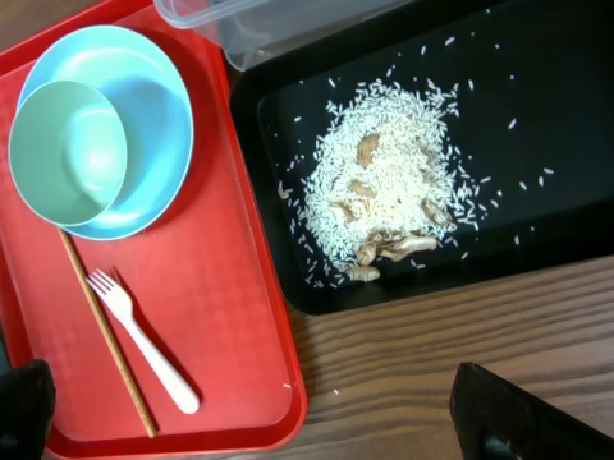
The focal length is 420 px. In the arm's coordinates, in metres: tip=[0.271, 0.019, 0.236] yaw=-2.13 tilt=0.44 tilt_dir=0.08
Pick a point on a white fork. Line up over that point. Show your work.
White fork: at (104, 285)
Going straight down, the gripper lands at: (337, 249)
Gap right in the picture ≈ -0.217 m
Gap up in the picture ≈ -0.044 m
Picture right, in the arm's axes = (cos(yaw), sin(yaw)) = (cos(-2.13), sin(-2.13)) = (-0.531, -0.848)
Picture up, in the arm's axes = (-sin(yaw), cos(yaw)) = (0.848, -0.531)
Move = gap right × picture right + gap up × picture up = -0.217 × (-0.531, -0.848) + (-0.044) × (0.848, -0.531) = (0.078, 0.207) m
New position = tip + move = (0.271, 0.019) + (0.078, 0.207) = (0.349, 0.226) m
Distance to move = √(0.078² + 0.207²) = 0.221 m
Lined up before moving (within 0.02 m)? 0.221 ≥ 0.02, so no
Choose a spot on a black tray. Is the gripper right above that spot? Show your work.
Black tray: at (576, 96)
Going straight down, the gripper lands at: (337, 249)
Gap right in the picture ≈ 0.154 m
Gap up in the picture ≈ 0.110 m
Picture right, in the arm's axes = (cos(yaw), sin(yaw)) = (cos(-2.13), sin(-2.13)) = (-0.531, -0.848)
Picture up, in the arm's axes = (-sin(yaw), cos(yaw)) = (0.848, -0.531)
Move = gap right × picture right + gap up × picture up = 0.154 × (-0.531, -0.848) + 0.110 × (0.848, -0.531) = (0.012, -0.189) m
New position = tip + move = (0.271, 0.019) + (0.012, -0.189) = (0.283, -0.170) m
Distance to move = √(0.012² + (-0.189)²) = 0.189 m
Lined up (within 0.02 m)? 0.189 ≥ 0.02, so no
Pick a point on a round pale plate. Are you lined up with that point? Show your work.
Round pale plate: at (104, 56)
Going straight down, the gripper lands at: (337, 249)
Gap right in the picture ≈ -0.206 m
Gap up in the picture ≈ 0.165 m
Picture right, in the arm's axes = (cos(yaw), sin(yaw)) = (cos(-2.13), sin(-2.13)) = (-0.531, -0.848)
Picture up, in the arm's axes = (-sin(yaw), cos(yaw)) = (0.848, -0.531)
Move = gap right × picture right + gap up × picture up = -0.206 × (-0.531, -0.848) + 0.165 × (0.848, -0.531) = (0.249, 0.087) m
New position = tip + move = (0.271, 0.019) + (0.249, 0.087) = (0.520, 0.106) m
Distance to move = √(0.249² + 0.087²) = 0.264 m
Lined up (within 0.02 m)? 0.264 ≥ 0.02, so no
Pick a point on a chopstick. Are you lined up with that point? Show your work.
Chopstick: at (64, 235)
Going straight down, the gripper lands at: (337, 249)
Gap right in the picture ≈ -0.261 m
Gap up in the picture ≈ 0.003 m
Picture right, in the arm's axes = (cos(yaw), sin(yaw)) = (cos(-2.13), sin(-2.13)) = (-0.531, -0.848)
Picture up, in the arm's axes = (-sin(yaw), cos(yaw)) = (0.848, -0.531)
Move = gap right × picture right + gap up × picture up = -0.261 × (-0.531, -0.848) + 0.003 × (0.848, -0.531) = (0.141, 0.220) m
New position = tip + move = (0.271, 0.019) + (0.141, 0.220) = (0.412, 0.239) m
Distance to move = √(0.141² + 0.220²) = 0.261 m
Lined up (within 0.02 m)? 0.261 ≥ 0.02, so no
